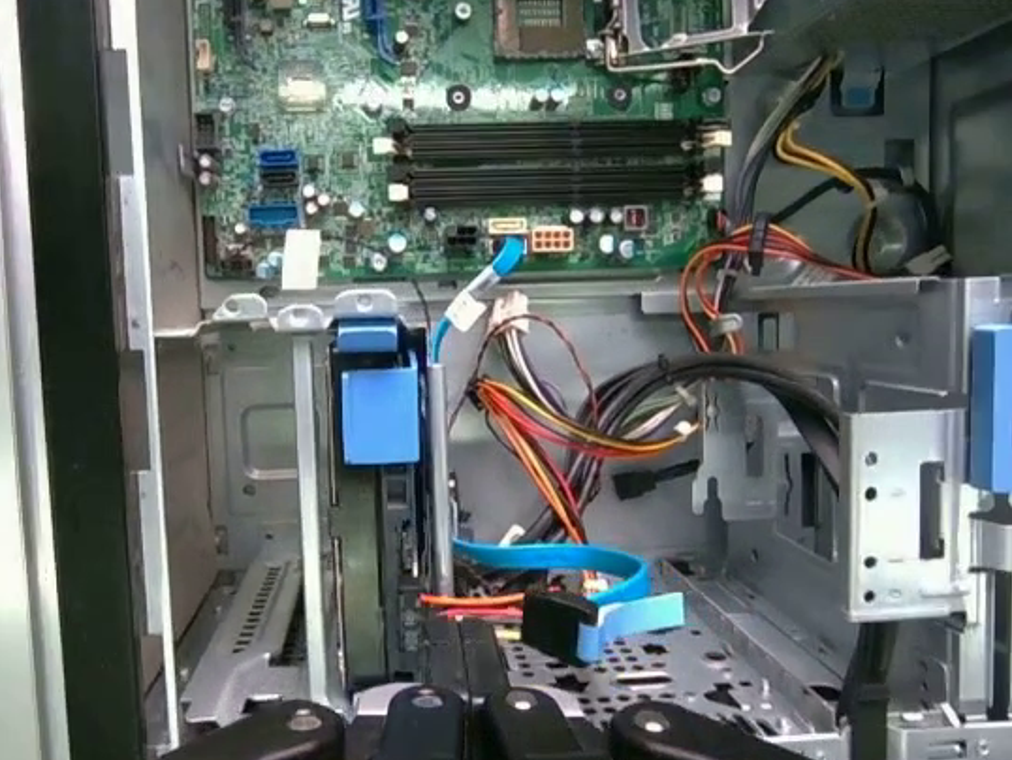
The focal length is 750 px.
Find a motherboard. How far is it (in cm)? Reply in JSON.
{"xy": [411, 98], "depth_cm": 33.9}
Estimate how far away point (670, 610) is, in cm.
17.5
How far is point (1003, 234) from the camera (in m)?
0.32
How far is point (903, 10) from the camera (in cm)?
28.4
